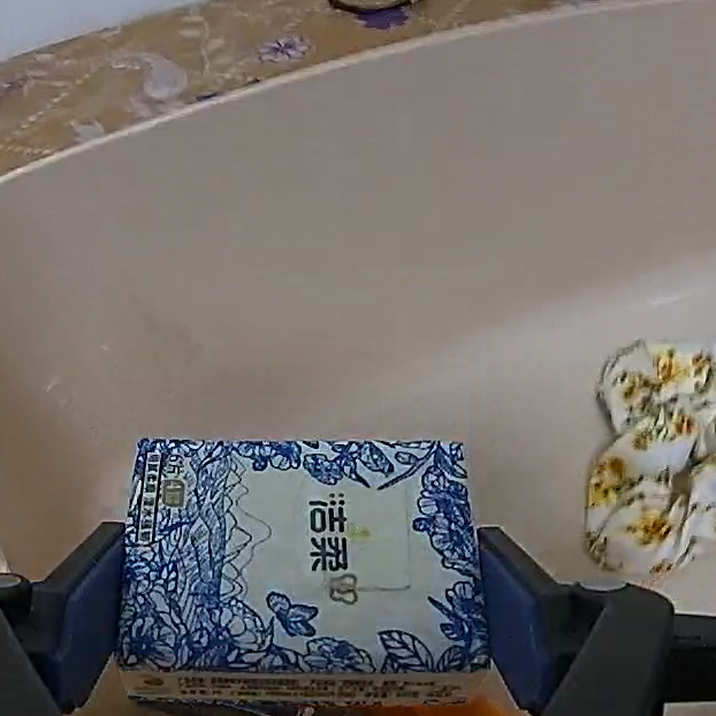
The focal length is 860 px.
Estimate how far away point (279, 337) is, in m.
0.245
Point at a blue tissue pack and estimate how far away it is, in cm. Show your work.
Pixel: (303, 553)
Endpoints: (303, 704), (304, 440)
Apparent size = √((304 − 303)² + (704 − 440)²) = 264 px
Real size ≈ 4.6 cm
Depth = focal length × real size / apparent size = 860 × 4.6 / 264 = 15.0 cm
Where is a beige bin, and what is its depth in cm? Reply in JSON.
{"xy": [187, 138], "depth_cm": 19.6}
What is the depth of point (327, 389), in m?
0.264
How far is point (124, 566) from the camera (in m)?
0.135
